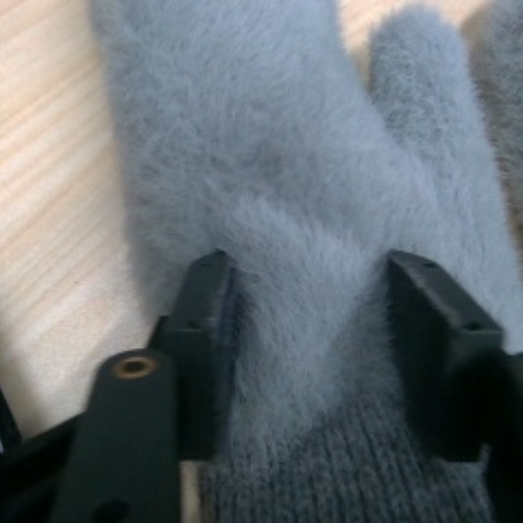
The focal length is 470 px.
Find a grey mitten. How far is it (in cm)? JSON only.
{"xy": [290, 173], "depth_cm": 11.1}
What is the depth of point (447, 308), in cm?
7.7
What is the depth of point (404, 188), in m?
0.110
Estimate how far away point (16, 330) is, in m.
0.118
